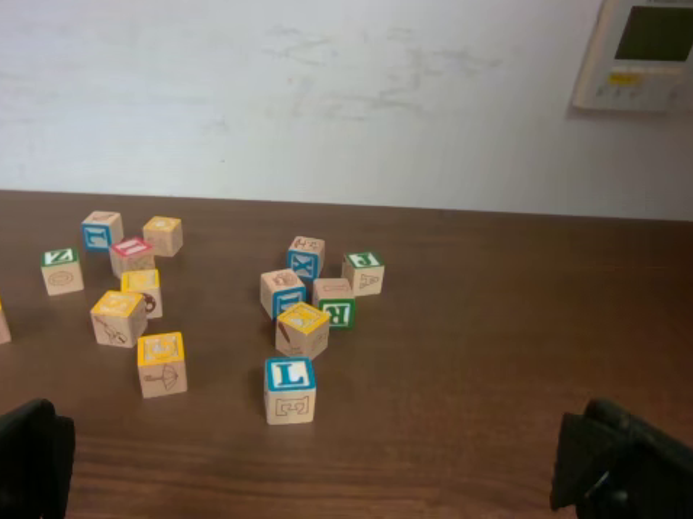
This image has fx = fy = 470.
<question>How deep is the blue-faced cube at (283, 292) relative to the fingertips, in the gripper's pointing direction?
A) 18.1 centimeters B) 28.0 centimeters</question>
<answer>B</answer>
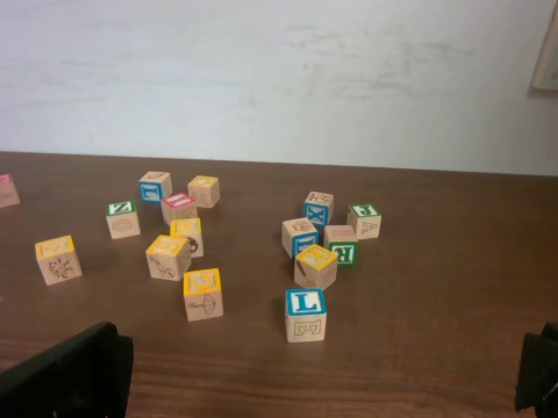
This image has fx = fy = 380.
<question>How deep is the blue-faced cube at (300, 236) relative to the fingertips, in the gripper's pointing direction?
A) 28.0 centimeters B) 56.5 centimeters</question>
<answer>A</answer>
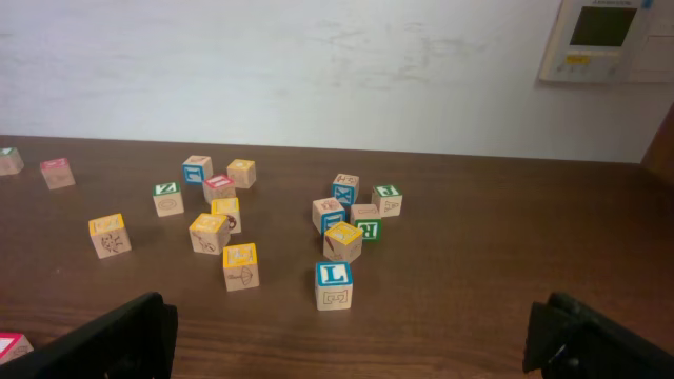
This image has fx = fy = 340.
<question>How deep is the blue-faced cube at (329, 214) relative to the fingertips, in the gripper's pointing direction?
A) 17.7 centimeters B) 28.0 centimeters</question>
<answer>B</answer>
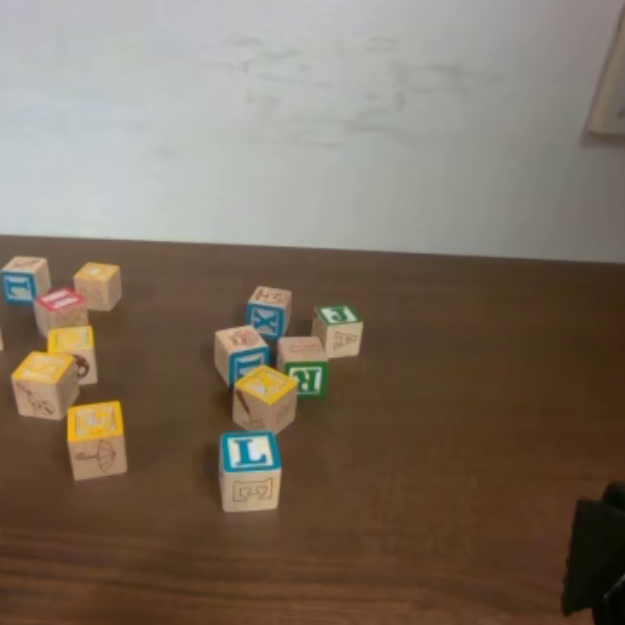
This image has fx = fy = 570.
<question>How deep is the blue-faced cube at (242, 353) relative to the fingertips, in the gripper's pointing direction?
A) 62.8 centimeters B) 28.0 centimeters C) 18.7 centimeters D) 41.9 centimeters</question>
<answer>B</answer>
